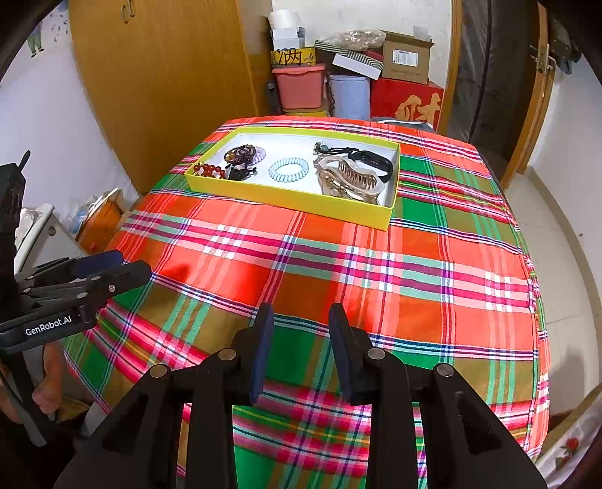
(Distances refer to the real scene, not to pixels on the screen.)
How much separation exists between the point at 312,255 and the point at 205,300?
113mm

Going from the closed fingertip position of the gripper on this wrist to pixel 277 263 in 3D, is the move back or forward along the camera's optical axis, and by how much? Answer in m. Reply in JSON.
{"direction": "forward", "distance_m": 0.096}

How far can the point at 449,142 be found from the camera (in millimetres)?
353

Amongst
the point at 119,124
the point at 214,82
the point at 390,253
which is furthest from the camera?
the point at 119,124

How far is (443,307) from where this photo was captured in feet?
0.587

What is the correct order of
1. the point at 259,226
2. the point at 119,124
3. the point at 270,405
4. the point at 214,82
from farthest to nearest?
the point at 119,124 → the point at 214,82 → the point at 259,226 → the point at 270,405

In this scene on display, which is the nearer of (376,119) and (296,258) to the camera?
(296,258)

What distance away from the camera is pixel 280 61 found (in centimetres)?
73.8

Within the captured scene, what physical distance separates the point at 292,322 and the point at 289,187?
0.176 m

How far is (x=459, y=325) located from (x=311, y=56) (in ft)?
3.489

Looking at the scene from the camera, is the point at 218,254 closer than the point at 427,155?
Yes

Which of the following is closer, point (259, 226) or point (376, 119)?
point (259, 226)

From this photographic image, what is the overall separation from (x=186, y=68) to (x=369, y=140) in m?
0.726

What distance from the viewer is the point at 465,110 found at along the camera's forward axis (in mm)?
1119

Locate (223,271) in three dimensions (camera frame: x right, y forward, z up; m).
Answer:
(-0.076, 0.225, -0.019)

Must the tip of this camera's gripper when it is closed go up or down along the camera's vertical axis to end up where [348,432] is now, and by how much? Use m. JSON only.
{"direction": "down", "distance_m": 0.095}

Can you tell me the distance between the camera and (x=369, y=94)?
869 millimetres

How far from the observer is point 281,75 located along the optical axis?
768mm

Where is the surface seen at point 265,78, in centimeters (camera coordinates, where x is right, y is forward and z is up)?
(-13.6, 73.9, 70.7)

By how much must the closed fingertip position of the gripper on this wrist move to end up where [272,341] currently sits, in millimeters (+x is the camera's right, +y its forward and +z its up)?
(-22, 50, -36)

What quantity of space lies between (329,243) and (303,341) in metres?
0.102

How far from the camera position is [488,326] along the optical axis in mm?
158

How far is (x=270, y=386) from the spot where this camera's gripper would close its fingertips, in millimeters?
76

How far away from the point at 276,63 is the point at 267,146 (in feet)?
2.466

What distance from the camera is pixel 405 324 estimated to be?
0.176 m

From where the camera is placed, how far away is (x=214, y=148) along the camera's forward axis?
33.3 cm

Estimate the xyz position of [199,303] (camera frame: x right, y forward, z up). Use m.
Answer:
(-0.095, 0.205, -0.049)
